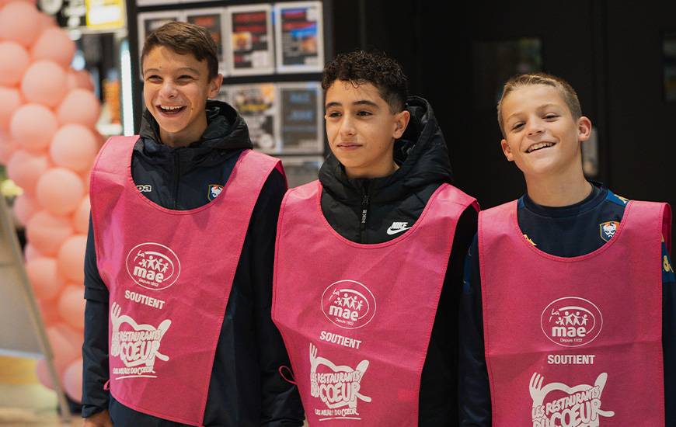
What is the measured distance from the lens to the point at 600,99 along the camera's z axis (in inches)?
195

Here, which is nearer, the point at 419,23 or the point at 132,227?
the point at 132,227

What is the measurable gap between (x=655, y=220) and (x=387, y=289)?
65 centimetres

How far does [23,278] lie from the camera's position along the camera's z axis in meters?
4.54

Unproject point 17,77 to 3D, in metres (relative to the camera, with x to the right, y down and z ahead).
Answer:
(-1.71, -0.73, 4.54)

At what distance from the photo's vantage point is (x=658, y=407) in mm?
1938

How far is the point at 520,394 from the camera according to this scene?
2.01 meters

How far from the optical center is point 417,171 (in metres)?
2.15

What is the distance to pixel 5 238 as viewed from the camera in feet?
15.1

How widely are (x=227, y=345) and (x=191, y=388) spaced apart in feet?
0.47

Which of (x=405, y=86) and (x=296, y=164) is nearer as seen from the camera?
(x=405, y=86)

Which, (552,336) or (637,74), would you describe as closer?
(552,336)

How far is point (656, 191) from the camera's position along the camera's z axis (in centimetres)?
491

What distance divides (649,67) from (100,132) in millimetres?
3201

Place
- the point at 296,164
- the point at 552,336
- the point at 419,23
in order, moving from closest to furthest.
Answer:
the point at 552,336 < the point at 296,164 < the point at 419,23

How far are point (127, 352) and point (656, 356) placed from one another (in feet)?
4.24

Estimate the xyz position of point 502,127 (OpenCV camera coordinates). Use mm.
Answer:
(419, -219, 2176)

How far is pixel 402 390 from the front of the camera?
2.04m

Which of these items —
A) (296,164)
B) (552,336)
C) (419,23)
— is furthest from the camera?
(419,23)

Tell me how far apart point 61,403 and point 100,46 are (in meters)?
3.06

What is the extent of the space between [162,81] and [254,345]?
2.44ft

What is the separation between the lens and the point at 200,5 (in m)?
4.53

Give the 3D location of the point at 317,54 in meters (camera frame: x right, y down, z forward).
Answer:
(-0.10, -0.81, 4.35)
